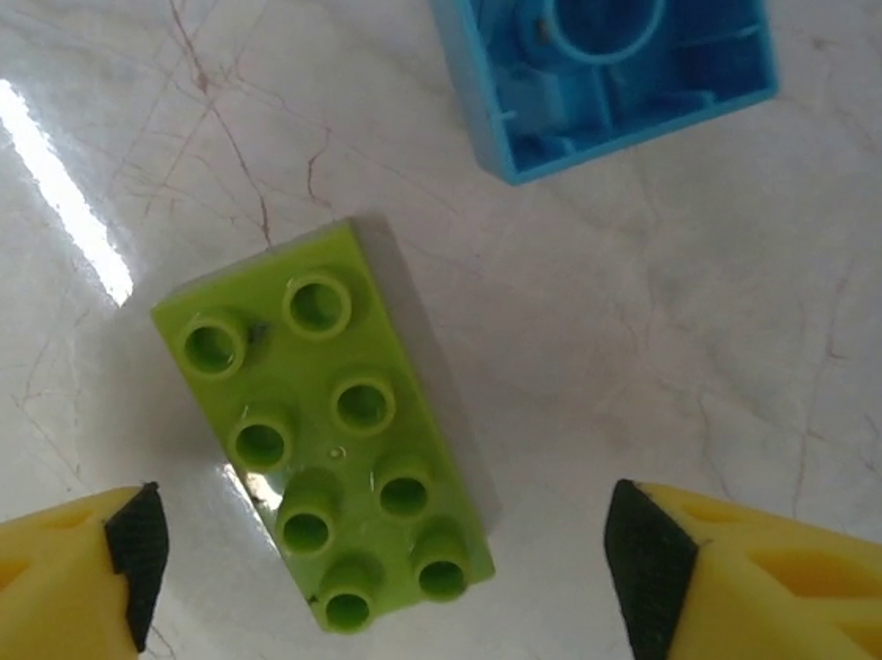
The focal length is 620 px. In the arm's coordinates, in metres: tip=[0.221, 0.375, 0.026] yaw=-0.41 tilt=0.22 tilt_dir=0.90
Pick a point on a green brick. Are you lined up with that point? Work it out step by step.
Green brick: pixel (286, 350)
Spot straight below the gripper: (385, 513)
Error right in the image ≈ -0.015 m
Error up in the image ≈ 0.026 m
Image right, in the arm's axes = (cos(yaw), sin(yaw)) = (cos(-0.41), sin(-0.41)) = (0.917, -0.399)
Image up, in the arm's axes = (-sin(yaw), cos(yaw)) = (0.399, 0.917)
Move = error right × image right + error up × image up = -0.015 × (0.917, -0.399) + 0.026 × (0.399, 0.917) = (-0.003, 0.030) m
New position = tip + move = (0.221, 0.375) + (-0.003, 0.030) = (0.218, 0.405) m
Distance to move = √((-0.003)² + 0.030²) = 0.030 m
Lined up (within 0.02 m)? 0.030 ≥ 0.02, so no
